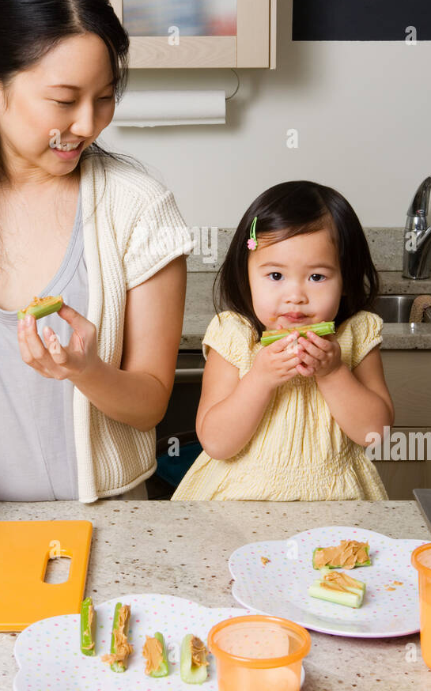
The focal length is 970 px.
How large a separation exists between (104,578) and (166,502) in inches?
8.6

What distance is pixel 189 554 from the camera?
1072 millimetres

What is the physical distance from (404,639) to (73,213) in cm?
73

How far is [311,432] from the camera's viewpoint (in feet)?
4.81

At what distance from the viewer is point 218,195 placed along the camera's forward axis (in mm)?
2753

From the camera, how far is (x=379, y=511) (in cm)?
121

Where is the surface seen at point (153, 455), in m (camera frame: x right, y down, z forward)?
(-0.09, 0.16, 1.44)

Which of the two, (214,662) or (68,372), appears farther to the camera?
(68,372)

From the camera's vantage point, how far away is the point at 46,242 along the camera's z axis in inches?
52.8

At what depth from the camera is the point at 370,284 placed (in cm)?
153

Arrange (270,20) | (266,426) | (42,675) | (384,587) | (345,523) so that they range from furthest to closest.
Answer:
(270,20) → (266,426) → (345,523) → (384,587) → (42,675)

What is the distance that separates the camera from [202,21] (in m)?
2.34

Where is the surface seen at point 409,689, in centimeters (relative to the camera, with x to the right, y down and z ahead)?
(16, 28, 83)

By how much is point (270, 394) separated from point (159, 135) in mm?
1497

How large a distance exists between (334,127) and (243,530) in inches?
71.7

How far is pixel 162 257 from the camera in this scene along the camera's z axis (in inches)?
51.8

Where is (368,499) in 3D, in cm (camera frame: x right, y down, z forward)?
(23, 23, 151)

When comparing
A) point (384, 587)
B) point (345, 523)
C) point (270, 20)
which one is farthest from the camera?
point (270, 20)

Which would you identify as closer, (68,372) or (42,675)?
(42,675)

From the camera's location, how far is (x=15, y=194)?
1.36 m

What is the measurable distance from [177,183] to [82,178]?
1.42 metres

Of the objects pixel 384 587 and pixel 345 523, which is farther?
pixel 345 523

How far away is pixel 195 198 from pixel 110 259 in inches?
58.3
